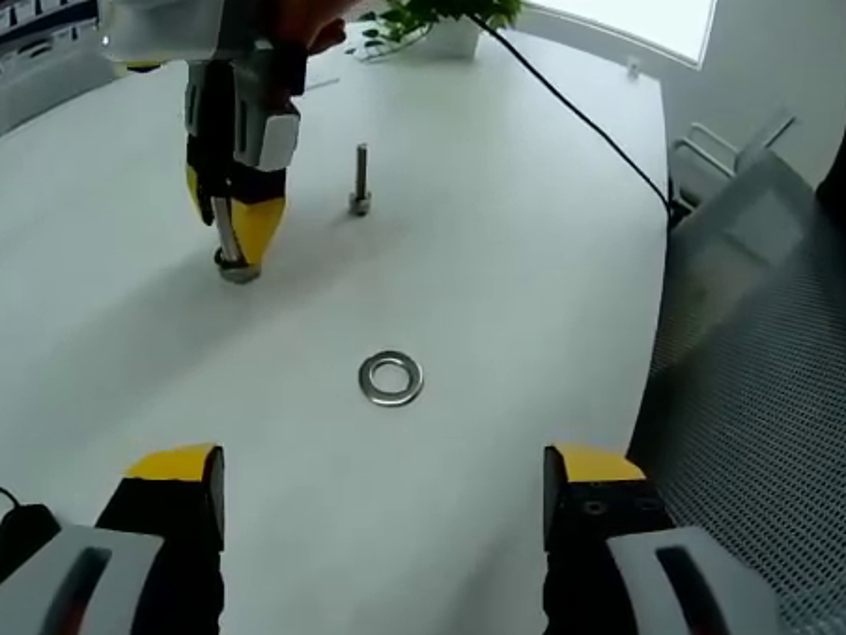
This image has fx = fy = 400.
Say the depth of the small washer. 208 mm.
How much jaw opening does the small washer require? 36 mm.
